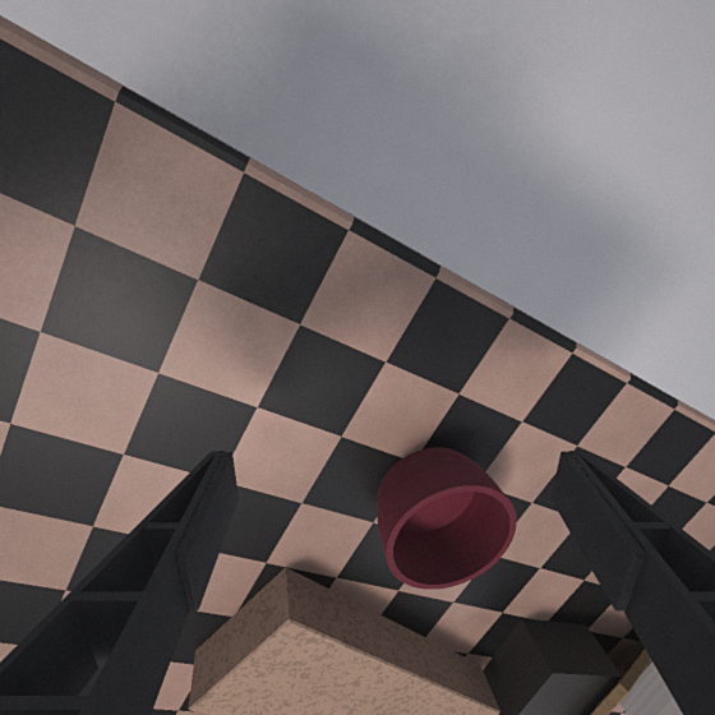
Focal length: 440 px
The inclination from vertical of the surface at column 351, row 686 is 90°.
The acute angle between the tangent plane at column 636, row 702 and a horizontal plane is 90°.
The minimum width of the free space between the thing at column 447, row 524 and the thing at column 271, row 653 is 4.3 cm.
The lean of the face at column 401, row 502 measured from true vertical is 1°.
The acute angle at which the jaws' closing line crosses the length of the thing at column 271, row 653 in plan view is 46°.
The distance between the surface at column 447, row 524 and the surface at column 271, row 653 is 9.5 cm.
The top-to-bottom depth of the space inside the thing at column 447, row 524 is 2.6 cm.
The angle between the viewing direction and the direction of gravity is 27°.
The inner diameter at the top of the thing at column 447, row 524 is 5.0 cm.
